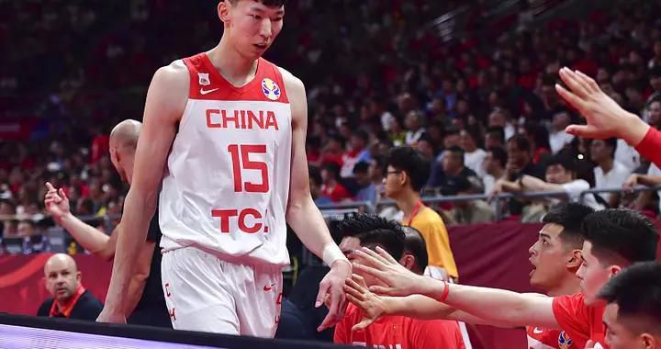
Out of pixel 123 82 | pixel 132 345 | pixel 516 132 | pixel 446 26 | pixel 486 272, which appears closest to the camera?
pixel 132 345

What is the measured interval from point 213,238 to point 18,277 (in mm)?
6695

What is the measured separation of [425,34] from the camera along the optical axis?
19422mm

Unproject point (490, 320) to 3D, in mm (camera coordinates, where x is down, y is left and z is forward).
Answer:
(598, -654, 4195)

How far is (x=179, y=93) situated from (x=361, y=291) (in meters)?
0.99

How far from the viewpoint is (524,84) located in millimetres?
14391

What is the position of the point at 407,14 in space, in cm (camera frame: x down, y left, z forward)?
(-317, -152, 2033)

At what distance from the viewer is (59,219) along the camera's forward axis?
21.1 feet

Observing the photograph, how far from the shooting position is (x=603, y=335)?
3953mm

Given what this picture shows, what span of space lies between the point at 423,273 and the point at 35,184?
38.7 ft

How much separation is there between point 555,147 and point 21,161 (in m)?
12.7

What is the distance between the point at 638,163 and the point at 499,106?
168 inches

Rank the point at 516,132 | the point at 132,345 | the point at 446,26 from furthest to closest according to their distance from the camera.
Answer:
the point at 446,26 > the point at 516,132 > the point at 132,345

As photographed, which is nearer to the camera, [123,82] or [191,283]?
[191,283]

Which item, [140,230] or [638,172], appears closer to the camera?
[140,230]

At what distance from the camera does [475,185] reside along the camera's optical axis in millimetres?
9680

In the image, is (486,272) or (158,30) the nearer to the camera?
(486,272)

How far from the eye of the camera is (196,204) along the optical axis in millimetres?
3684

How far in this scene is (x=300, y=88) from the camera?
4008mm

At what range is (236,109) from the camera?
3.78 meters

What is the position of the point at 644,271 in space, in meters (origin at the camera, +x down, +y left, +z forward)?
(0.30, -0.96, 3.13)

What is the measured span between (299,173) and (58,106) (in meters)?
20.0

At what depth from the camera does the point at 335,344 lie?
7.50 ft
